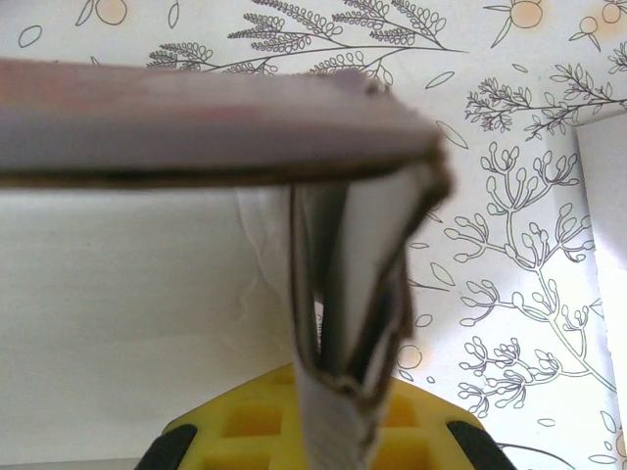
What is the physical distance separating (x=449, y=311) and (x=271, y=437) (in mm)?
91

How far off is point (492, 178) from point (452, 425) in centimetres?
9.4

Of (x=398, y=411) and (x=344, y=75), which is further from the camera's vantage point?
(x=344, y=75)

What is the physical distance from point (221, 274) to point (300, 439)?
0.07m

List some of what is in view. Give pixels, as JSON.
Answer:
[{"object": "box", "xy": [343, 294]}, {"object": "flat panel", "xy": [196, 122]}]

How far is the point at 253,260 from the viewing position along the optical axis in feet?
0.41

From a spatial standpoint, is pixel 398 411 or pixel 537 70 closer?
pixel 398 411

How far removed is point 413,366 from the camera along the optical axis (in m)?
0.13

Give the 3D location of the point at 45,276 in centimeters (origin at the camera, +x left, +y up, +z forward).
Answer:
(8.6, -1.3, 12.1)

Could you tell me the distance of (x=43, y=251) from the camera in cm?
12.0

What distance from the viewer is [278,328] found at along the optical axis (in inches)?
4.93

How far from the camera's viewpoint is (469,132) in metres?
0.13

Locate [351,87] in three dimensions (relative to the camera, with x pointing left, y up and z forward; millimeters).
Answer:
(-11, 48, 125)

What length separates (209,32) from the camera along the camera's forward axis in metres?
0.12

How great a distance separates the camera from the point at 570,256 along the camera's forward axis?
135mm

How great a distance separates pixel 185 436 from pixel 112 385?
81mm

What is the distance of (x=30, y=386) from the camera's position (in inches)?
4.87

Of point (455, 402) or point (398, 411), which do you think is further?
point (455, 402)
